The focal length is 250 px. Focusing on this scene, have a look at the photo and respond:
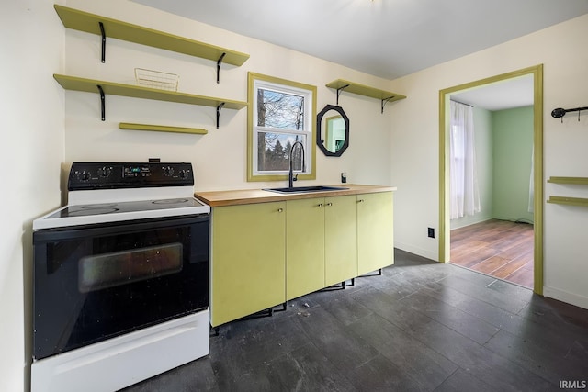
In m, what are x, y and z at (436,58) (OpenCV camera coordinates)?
(1.58, -1.52, 2.79)

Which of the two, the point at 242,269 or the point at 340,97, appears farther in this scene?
the point at 340,97

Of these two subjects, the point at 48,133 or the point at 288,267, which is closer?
the point at 48,133

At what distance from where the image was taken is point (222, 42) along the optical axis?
7.18ft

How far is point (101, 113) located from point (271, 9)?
56.9 inches

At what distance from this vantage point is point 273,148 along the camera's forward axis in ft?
8.38

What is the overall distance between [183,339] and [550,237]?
9.83 ft

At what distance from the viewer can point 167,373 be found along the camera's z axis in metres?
1.39

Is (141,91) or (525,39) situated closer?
(141,91)

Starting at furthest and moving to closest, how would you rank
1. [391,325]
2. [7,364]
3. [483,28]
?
[483,28] > [391,325] > [7,364]

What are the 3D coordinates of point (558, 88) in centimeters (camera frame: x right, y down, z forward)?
(223, -91, 213)

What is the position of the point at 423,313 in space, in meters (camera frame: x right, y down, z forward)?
(1.00, 0.91, 1.95)

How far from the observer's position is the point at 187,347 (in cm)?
145

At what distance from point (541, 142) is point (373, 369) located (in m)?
2.39

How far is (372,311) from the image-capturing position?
1.98 m

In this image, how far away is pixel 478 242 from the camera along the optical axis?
3828mm

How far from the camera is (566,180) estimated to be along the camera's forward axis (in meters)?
2.05

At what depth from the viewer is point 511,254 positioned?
10.7ft

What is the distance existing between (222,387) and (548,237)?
282cm

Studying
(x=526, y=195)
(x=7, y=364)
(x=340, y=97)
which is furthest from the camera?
(x=526, y=195)

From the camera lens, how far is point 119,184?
64.4 inches

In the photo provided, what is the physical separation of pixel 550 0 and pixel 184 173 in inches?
115

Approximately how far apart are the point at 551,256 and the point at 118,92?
3680 millimetres
